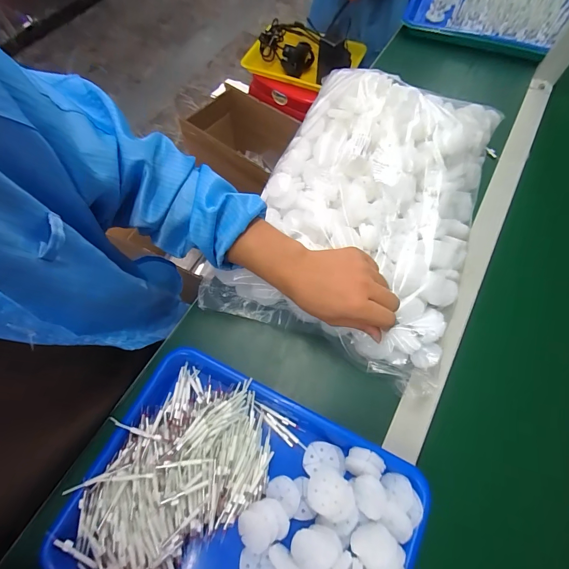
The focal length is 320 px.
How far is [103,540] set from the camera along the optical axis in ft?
1.07

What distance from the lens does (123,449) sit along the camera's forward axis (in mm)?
353

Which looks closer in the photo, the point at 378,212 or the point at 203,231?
the point at 203,231

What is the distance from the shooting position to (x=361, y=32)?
1.04 metres

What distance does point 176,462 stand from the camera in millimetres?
339

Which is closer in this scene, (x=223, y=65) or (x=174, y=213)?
(x=174, y=213)

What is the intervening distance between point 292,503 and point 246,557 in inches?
2.65

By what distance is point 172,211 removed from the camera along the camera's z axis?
35.4 centimetres

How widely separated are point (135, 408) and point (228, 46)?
1937 millimetres

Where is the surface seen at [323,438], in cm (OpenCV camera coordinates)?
(4.5, 17.7, 37.3)

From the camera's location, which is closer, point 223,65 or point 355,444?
point 355,444

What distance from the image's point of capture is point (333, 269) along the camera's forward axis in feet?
1.20

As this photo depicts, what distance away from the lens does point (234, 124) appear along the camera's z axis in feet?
3.49

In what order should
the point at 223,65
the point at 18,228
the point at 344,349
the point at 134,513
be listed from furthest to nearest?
the point at 223,65 > the point at 344,349 > the point at 134,513 > the point at 18,228

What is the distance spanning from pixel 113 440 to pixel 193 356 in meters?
0.12

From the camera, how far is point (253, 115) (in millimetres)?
1005

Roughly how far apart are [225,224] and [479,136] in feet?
1.38

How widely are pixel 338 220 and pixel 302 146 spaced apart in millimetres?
142

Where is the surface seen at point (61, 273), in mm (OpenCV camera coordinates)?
(-180, -9, 262)

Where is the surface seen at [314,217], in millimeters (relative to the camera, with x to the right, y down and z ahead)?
(40, -90, 437)

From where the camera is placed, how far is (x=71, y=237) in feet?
0.88

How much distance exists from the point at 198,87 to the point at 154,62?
1.337 ft

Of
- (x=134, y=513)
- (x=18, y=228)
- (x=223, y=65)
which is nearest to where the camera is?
(x=18, y=228)
